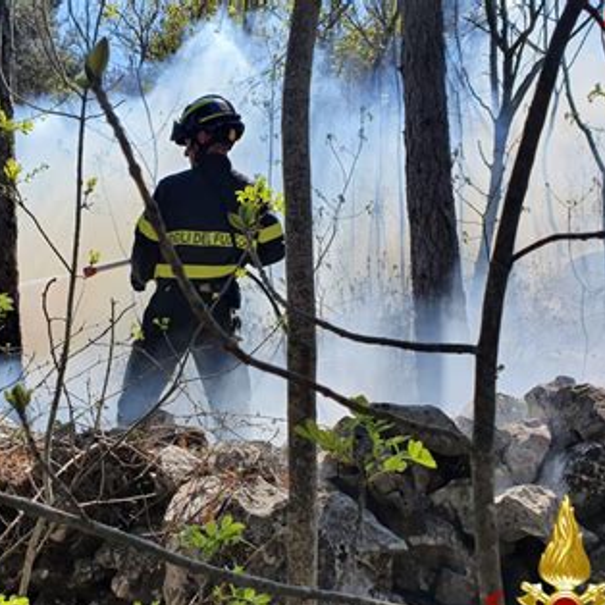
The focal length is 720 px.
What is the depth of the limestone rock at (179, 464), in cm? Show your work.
Opposite edges: (162, 475), (197, 452)
Actual size: about 14.7 cm
Apparent size = sqrt((197 - 162)^2 + (475 - 452)^2) = 42 px
Depth = focal length * actual size / apparent size = 720 * 14.7 / 42 = 252.0 cm
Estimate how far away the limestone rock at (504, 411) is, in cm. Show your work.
Opposite edges: (455, 420), (526, 403)
Actual size: about 31.2 cm
Apparent size = sqrt((526 - 455)^2 + (420 - 403)^2) = 73 px
Depth = focal length * actual size / apparent size = 720 * 31.2 / 73 = 307.7 cm
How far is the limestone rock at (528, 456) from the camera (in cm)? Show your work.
Opposite edges: (526, 421), (526, 483)
Actual size: about 22.4 cm
Apparent size = 483 - 421 = 62 px
Depth = focal length * actual size / apparent size = 720 * 22.4 / 62 = 260.1 cm
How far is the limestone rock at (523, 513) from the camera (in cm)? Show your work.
Opposite edges: (494, 508), (557, 508)
Actual size: about 19.2 cm
Apparent size = 557 - 494 = 63 px
Depth = focal length * actual size / apparent size = 720 * 19.2 / 63 = 219.4 cm
